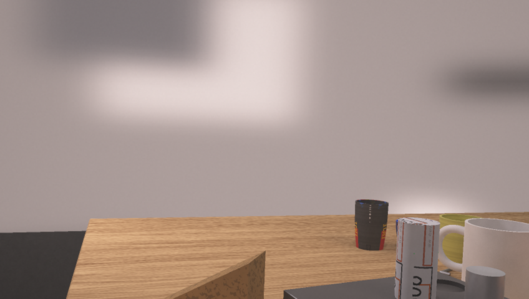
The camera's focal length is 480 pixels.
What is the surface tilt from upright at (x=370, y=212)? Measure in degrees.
1
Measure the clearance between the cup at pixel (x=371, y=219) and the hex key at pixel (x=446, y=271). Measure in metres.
0.113
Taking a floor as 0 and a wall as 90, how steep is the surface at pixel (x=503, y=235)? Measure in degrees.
90
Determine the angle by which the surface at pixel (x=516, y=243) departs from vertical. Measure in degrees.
0
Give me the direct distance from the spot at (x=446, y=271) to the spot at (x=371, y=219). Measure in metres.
0.132
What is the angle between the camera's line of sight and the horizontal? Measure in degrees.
3
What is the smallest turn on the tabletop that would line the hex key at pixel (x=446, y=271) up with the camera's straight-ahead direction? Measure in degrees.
48
